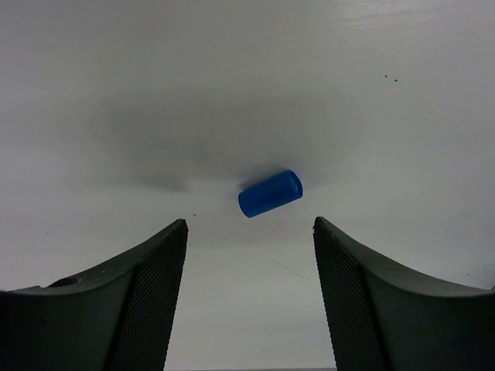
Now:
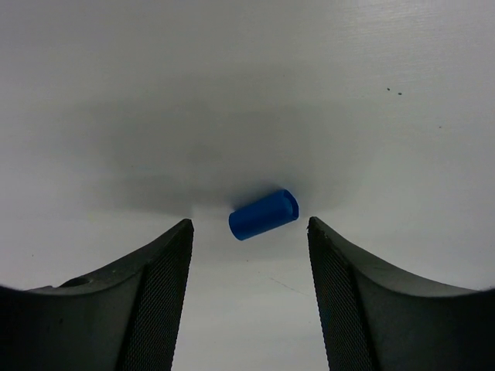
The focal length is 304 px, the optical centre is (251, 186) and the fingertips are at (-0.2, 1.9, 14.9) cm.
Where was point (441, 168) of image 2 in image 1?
[433, 151]
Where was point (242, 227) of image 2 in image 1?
[251, 205]
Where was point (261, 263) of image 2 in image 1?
[264, 243]
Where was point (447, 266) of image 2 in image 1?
[437, 251]
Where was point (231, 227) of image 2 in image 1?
[241, 205]
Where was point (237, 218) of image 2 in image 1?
[245, 197]
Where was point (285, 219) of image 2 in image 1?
[291, 197]
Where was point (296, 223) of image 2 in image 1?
[300, 202]
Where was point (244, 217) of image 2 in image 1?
[253, 196]
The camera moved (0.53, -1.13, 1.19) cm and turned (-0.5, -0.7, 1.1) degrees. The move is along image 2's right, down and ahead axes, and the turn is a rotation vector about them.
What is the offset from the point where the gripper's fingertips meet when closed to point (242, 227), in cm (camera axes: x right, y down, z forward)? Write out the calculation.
In image 1: (251, 205)
Lens distortion: small
Without the rotation = (251, 205) rotated by (0.5, 0.7, -1.1) degrees = (255, 202)
Disparity in y = 202 − 227 = -25 px
Pixels from centre = 202 − 186 = 16 px
Depth = (focal length × move down − pixels from centre × move ahead) ÷ disparity = (304 × (-1.13) − 16 × 1.19) ÷ (-25) = (-343.52 − 19.04) ÷ (-25) = -362.56 ÷ (-25) = 14.5 cm
Right of the camera = (x − centre x) × depth ÷ focal length = (242 − 251) × 14.5 ÷ 304 = -0.4 cm
Down from the camera = (y − centre y) × depth ÷ focal length = (227 − 186) × 14.5 ÷ 304 = 2.0 cm
From the fingertips = (right, down, depth) − fingertips = (-0.4, 2.0, 14.5) − (-0.2, 1.9, 14.9) = (-0.2, 0.1, -0.4) cm
If I closed now, would that point be between the fingertips? yes
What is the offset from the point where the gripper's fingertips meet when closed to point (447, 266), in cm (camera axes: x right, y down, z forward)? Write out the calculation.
In image 1: (437, 251)
Lens distortion: small
Without the rotation = (437, 251) rotated by (0.5, 0.7, -1.1) degrees = (443, 245)
Disparity in y = 245 − 266 = -21 px
Pixels from centre = 245 − 186 = 59 px
Depth = (focal length × move down − pixels from centre × move ahead) ÷ disparity = (304 × (-1.13) − 59 × 1.19) ÷ (-21) = (-343.52 − 70.21) ÷ (-21) = -413.73 ÷ (-21) = 19.7 cm
Right of the camera = (x − centre x) × depth ÷ focal length = (447 − 251) × 19.7 ÷ 304 = 12.7 cm
Down from the camera = (y − centre y) × depth ÷ focal length = (266 − 186) × 19.7 ÷ 304 = 5.2 cm
From the fingertips = (right, down, depth) − fingertips = (12.7, 5.2, 19.7) − (-0.2, 1.9, 14.9) = (12.9, 3.3, 4.8) cm
If I closed now, would that point be between the fingertips? no
